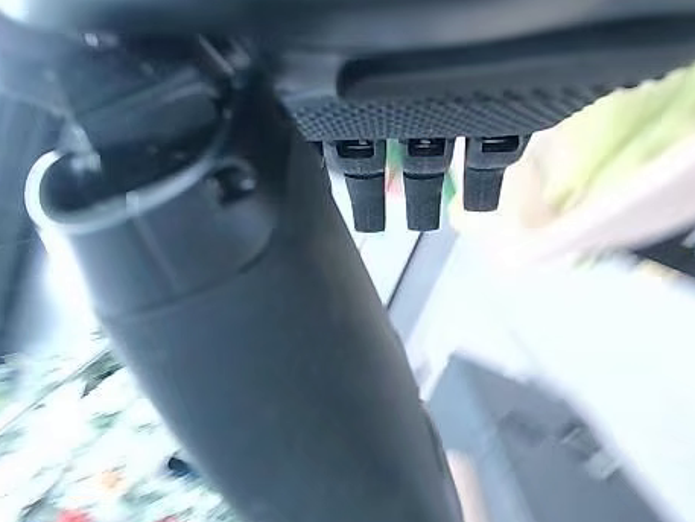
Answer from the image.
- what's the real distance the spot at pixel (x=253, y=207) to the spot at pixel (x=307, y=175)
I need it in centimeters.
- About 1cm apart.
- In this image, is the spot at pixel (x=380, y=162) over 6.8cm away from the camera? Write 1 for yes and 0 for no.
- 1
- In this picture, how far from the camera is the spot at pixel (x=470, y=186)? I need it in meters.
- That's 0.15m.
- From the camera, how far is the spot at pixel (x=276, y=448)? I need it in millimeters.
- Estimated at 69mm.
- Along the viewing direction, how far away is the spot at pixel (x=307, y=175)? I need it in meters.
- Estimated at 0.06m.
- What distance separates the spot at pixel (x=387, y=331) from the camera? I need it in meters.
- Close to 0.08m.
